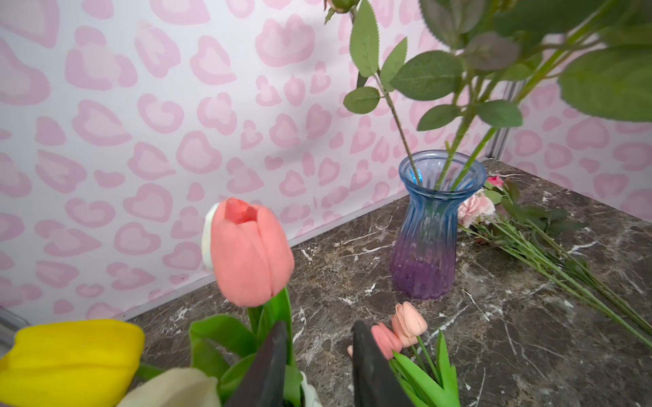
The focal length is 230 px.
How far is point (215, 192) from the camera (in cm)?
44.4
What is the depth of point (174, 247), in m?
0.462
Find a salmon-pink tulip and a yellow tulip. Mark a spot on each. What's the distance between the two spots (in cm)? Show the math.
Salmon-pink tulip: at (245, 248), depth ≈ 8.9 cm
Yellow tulip: at (69, 363), depth ≈ 8.5 cm
Gap across the image ≈ 7.6 cm
Depth gap = 8.9 − 8.5 = 0.4 cm
Total distance = √(gap across the image² + depth gap²) = √(7.6² + 0.4²) = 7.6 cm
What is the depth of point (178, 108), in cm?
35.8
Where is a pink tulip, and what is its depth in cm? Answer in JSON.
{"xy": [388, 342], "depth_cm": 32.1}
